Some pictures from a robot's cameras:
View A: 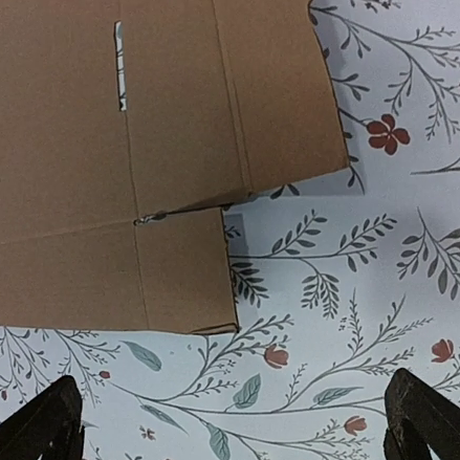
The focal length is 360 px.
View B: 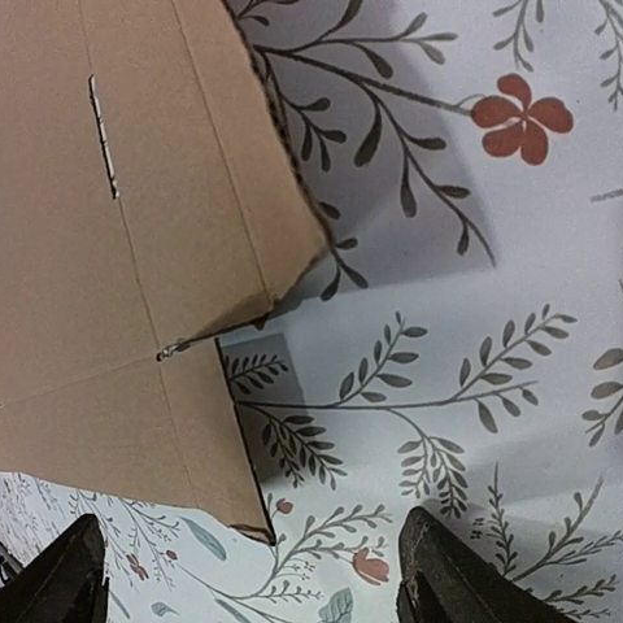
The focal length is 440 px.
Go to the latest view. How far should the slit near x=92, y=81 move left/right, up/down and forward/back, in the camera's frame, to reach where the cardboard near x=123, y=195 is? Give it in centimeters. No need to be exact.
2cm to the right, 5cm down and 1cm back
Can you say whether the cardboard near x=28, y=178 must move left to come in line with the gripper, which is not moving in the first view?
nope
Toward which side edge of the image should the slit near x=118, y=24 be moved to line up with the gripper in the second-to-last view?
right
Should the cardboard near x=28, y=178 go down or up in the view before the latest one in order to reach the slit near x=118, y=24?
up
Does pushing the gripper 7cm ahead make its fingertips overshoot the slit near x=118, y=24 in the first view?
nope
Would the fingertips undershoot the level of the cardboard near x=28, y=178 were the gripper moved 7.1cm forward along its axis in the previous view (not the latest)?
yep
